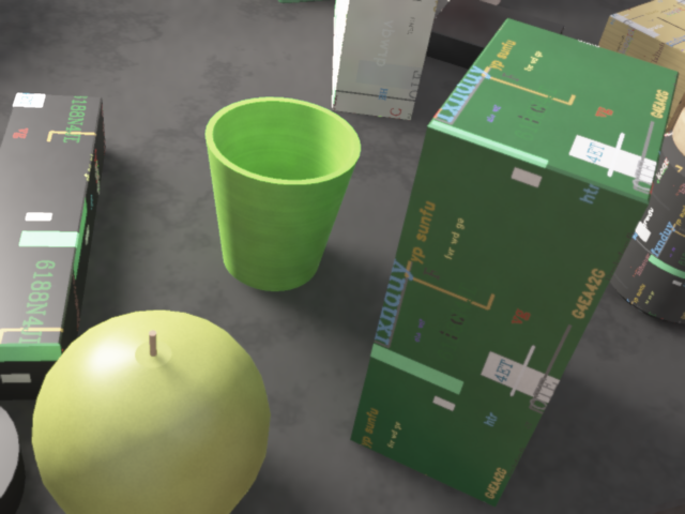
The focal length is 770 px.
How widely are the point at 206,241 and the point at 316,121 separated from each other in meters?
0.088

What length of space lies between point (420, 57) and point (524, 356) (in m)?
0.292

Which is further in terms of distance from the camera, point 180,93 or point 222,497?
point 180,93

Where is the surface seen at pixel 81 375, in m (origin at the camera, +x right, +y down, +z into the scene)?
(-0.084, 0.038, 0.250)

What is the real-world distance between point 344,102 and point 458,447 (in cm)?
29.0

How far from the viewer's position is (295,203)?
0.345 m

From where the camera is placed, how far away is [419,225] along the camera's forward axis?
0.819 ft

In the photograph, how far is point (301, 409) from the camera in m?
0.340

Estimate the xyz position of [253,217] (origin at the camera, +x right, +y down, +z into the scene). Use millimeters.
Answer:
(-41, -18, 354)

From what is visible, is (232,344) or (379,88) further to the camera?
(379,88)

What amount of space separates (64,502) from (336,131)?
0.212 meters

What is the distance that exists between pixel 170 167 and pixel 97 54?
0.471ft

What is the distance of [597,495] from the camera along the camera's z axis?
1.077 feet

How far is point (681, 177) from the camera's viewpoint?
369 millimetres

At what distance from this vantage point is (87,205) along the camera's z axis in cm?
38.1

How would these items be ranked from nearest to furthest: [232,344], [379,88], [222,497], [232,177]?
1. [222,497]
2. [232,344]
3. [232,177]
4. [379,88]

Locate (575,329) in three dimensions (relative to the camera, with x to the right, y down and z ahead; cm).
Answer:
(7.5, 2.3, 24.8)

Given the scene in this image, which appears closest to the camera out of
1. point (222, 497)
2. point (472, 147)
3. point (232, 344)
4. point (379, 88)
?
point (472, 147)

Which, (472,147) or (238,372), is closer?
(472,147)

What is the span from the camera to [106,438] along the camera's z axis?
239 millimetres

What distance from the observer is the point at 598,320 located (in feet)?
1.346

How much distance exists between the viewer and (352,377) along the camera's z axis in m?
0.358

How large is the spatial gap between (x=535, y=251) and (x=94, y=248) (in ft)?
0.807
